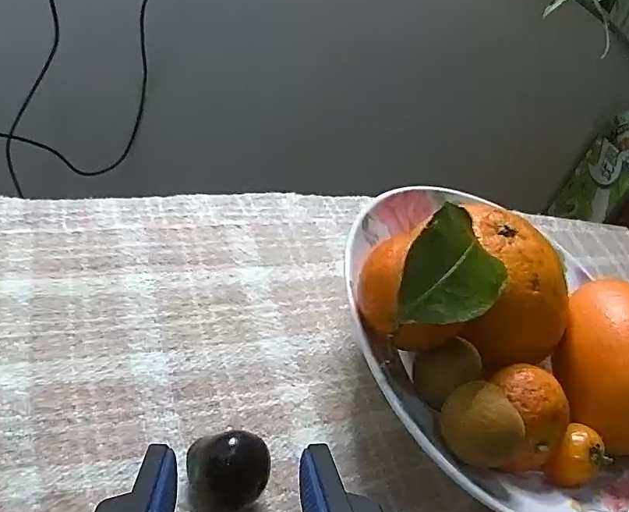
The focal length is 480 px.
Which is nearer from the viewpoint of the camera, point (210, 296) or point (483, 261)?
point (483, 261)

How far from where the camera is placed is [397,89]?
59.2 cm

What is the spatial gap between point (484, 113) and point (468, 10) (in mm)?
183

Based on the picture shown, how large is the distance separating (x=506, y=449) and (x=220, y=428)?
0.094 m

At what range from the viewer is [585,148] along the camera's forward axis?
2.791ft

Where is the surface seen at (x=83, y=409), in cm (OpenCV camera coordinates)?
(-7.4, 4.8, 13.7)

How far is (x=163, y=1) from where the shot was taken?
395mm

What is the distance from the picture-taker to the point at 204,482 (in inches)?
4.72

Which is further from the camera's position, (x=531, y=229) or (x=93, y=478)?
(x=531, y=229)

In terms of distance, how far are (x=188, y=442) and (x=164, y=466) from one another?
0.142 ft

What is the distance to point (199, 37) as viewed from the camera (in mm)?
443

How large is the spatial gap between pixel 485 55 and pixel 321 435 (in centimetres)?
60.8

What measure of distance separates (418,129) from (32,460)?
2.087 ft

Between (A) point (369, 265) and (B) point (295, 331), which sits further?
(B) point (295, 331)

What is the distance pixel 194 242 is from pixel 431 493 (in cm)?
14.4

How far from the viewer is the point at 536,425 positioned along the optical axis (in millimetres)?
146

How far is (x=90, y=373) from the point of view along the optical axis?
14.7cm

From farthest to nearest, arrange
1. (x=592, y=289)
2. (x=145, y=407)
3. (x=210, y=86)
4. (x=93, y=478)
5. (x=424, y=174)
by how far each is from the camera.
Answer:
(x=424, y=174)
(x=210, y=86)
(x=592, y=289)
(x=145, y=407)
(x=93, y=478)

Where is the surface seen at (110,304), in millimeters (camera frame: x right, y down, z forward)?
(-78, 17, 171)

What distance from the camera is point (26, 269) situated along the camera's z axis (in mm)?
168

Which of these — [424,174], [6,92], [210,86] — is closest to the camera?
[6,92]

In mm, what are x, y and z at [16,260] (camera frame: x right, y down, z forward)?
(-120, -2, 169)

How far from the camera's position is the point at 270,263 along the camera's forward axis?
0.216 meters
